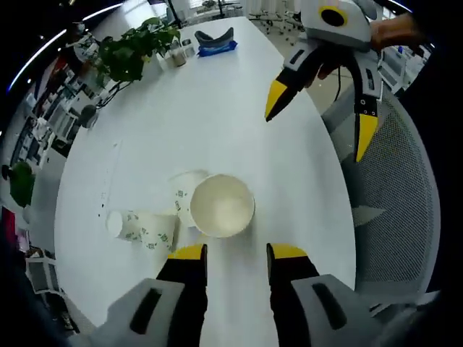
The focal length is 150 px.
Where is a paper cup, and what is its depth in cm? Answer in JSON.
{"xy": [184, 183], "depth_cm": 22.6}
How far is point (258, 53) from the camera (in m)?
0.481
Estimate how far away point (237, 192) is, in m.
0.186
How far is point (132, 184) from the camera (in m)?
0.316
